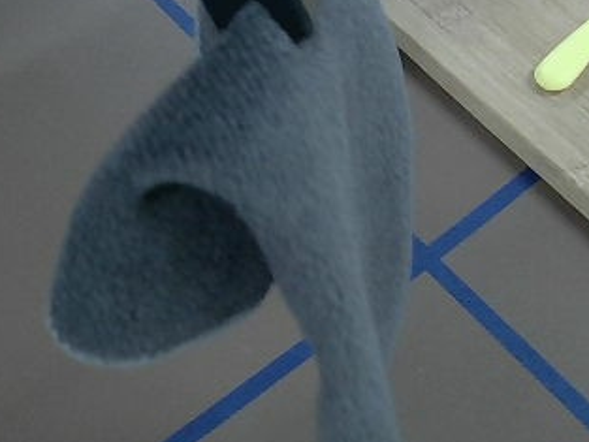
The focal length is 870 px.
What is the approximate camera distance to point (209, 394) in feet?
1.357

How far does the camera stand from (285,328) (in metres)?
0.430

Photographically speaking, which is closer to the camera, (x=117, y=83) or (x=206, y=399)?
(x=206, y=399)

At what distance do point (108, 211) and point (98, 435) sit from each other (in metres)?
0.250

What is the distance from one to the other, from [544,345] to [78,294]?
29.0 cm

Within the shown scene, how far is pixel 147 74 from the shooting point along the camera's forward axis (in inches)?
20.65

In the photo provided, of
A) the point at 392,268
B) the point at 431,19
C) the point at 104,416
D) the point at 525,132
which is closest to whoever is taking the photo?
the point at 392,268

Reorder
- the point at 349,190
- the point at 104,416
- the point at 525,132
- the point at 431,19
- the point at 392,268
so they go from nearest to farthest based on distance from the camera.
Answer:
1. the point at 349,190
2. the point at 392,268
3. the point at 104,416
4. the point at 525,132
5. the point at 431,19

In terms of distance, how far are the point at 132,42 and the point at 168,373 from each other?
221 millimetres

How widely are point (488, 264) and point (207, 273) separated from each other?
0.904 ft

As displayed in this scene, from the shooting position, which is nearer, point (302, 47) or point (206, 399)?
point (302, 47)

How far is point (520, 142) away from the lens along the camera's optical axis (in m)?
0.471

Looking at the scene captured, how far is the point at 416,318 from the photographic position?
1.405ft

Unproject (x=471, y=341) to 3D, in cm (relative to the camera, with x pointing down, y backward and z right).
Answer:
(5.9, -42.0, 8.6)

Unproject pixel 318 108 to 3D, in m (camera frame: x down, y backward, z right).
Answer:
(-0.025, -0.195, 0.006)

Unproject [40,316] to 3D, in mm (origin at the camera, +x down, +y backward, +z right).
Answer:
(48, -441, -127)

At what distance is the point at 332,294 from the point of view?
189mm

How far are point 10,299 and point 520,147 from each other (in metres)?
0.280

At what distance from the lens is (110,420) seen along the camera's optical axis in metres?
0.410

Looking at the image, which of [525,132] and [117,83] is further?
[117,83]

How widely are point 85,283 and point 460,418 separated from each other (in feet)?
0.849

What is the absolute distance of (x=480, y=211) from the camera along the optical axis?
0.459 meters

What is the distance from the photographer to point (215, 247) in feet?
0.636
